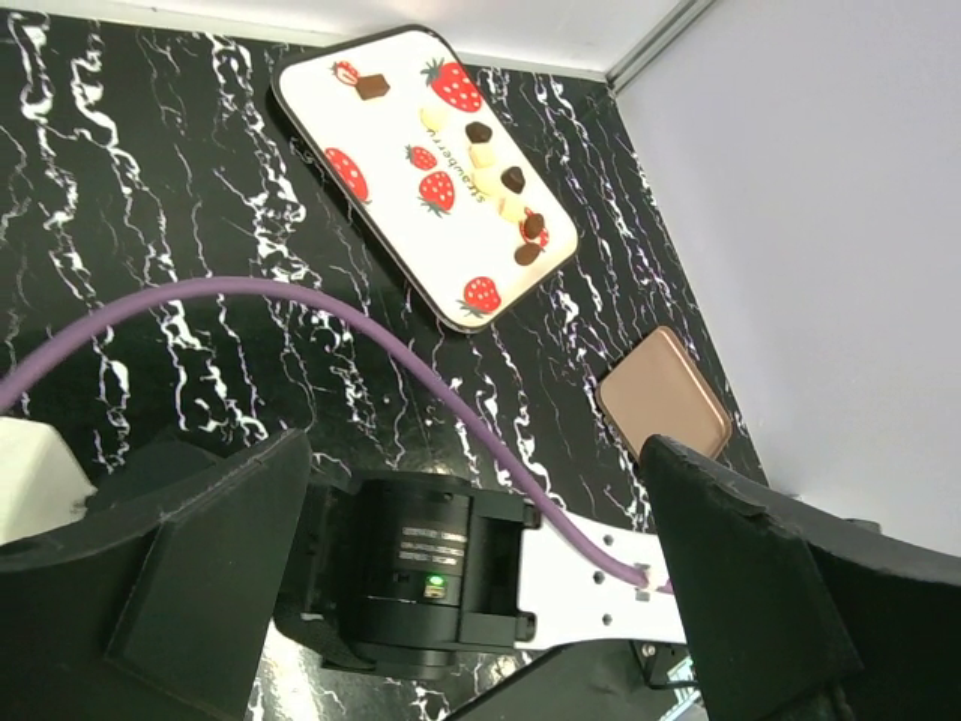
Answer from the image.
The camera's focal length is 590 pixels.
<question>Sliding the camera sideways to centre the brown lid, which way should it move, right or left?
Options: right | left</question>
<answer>right</answer>
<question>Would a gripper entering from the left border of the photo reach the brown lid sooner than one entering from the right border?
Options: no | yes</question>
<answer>no</answer>
